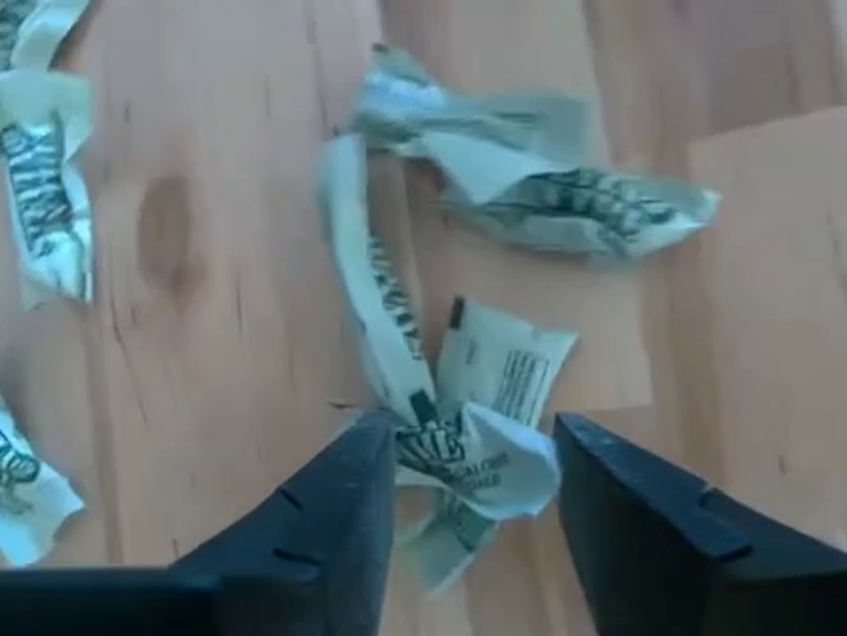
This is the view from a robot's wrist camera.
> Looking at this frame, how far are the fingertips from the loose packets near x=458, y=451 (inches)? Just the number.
0.2
